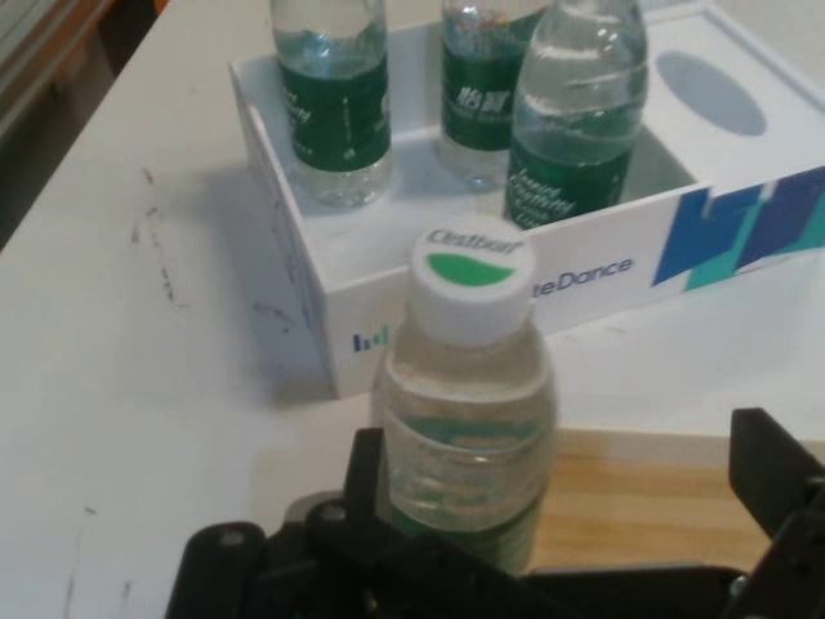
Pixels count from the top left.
- What gripper opening do I need for the cap? Give it in inches.
- 1.1 in
- I want to know how far the cap is from the camera. Give it in inches.
- 7.4 in
